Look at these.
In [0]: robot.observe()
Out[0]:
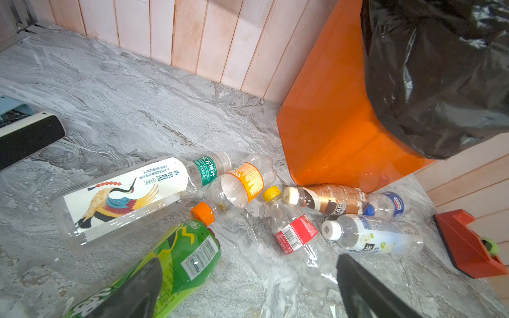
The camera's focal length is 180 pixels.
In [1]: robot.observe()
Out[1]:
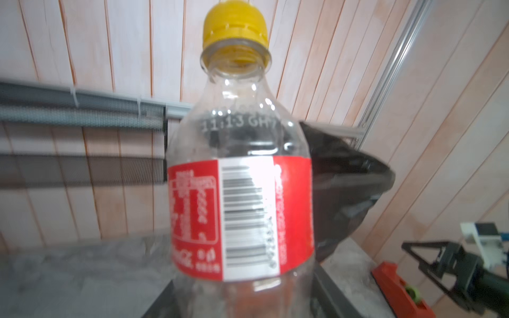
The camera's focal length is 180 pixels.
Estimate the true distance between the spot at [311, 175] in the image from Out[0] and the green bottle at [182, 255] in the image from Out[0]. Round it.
around 11 in
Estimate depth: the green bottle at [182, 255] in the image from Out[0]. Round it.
around 7 in
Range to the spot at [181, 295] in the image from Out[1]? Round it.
around 3 in
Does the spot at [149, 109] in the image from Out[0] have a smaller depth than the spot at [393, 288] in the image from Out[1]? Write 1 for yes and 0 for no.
1
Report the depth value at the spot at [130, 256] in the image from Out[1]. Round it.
around 19 in
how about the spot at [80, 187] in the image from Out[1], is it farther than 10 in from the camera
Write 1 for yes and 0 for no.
1
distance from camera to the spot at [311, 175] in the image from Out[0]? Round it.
around 14 in
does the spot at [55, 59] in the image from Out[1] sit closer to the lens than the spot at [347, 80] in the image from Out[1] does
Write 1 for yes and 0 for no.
1
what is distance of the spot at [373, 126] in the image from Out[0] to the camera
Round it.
around 10 in
